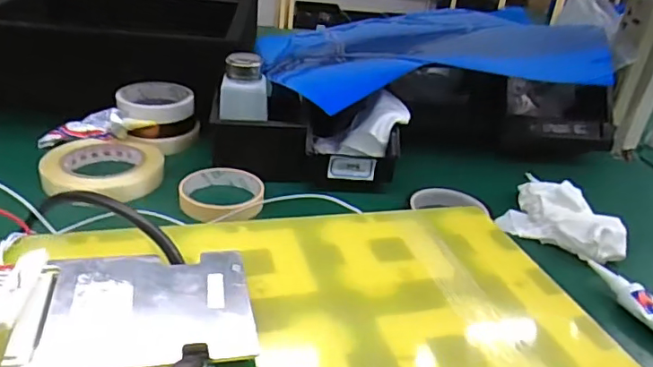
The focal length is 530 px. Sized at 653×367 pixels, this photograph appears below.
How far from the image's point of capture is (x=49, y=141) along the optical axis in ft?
2.035

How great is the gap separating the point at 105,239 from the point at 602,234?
1.450 feet

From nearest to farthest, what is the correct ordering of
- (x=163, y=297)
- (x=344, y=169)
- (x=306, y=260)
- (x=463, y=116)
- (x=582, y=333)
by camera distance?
(x=163, y=297) < (x=582, y=333) < (x=306, y=260) < (x=344, y=169) < (x=463, y=116)

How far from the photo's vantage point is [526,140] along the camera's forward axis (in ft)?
2.280

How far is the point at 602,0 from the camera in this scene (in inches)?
28.16

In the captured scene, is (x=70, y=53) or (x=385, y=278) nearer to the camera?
(x=385, y=278)

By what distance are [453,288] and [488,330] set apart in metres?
0.027

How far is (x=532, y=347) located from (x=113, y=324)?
0.159 m

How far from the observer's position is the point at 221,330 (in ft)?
0.623

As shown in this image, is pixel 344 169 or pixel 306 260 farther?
pixel 344 169

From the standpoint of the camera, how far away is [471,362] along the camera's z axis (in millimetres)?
203

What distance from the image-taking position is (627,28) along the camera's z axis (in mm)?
667

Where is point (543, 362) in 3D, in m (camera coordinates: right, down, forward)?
(0.083, 0.069, 0.206)

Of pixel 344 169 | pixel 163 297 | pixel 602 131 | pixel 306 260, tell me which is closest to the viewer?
pixel 163 297

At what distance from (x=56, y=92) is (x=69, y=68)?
0.162 feet

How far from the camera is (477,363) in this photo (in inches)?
8.00

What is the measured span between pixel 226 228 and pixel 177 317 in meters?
0.079

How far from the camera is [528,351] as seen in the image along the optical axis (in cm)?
21.0

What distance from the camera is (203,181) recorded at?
58.1 cm

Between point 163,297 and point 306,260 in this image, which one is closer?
point 163,297

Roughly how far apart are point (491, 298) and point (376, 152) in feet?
1.261

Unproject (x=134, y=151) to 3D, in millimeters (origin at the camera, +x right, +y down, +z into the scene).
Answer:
(-222, -37, 619)

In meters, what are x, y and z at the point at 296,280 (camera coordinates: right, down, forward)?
(-0.013, 0.043, 0.236)
